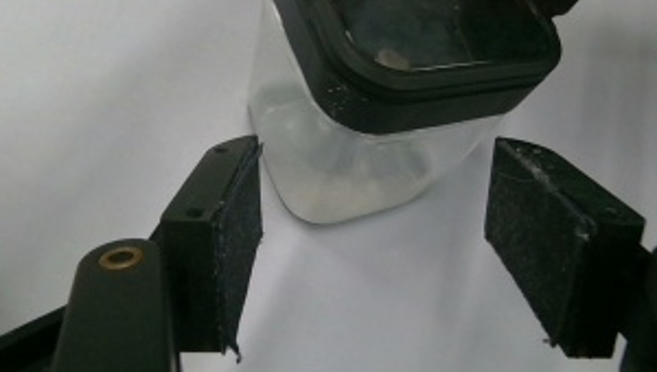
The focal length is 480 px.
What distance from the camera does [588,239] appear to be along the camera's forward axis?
0.072m

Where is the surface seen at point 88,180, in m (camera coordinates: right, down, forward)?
(-0.088, -0.002, 0.173)

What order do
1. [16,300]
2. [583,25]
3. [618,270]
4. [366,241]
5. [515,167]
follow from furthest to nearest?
[583,25] → [366,241] → [16,300] → [515,167] → [618,270]

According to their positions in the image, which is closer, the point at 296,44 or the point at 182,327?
the point at 182,327

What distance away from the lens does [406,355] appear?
6.76 inches

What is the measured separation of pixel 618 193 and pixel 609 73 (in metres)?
0.084

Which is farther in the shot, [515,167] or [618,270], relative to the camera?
[515,167]

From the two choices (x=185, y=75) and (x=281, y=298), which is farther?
(x=185, y=75)

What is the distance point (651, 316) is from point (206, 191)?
70 mm

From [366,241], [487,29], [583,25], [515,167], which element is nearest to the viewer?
[515,167]

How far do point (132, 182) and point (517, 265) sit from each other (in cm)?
13.9

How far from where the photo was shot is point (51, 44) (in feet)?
0.642

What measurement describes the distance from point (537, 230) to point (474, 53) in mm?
56

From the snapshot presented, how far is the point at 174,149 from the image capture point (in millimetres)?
187

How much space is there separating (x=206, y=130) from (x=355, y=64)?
0.101m

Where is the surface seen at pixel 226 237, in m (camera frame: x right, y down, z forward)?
(-0.016, 0.008, 0.077)

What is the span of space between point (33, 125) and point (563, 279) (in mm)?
184

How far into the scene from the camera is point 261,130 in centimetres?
18.9

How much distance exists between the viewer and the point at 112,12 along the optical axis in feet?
0.692

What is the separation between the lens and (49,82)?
188 millimetres

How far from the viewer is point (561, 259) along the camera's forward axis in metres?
0.078

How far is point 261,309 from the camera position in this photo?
167 millimetres

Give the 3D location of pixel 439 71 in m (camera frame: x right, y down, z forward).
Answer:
(0.027, -0.029, 0.117)
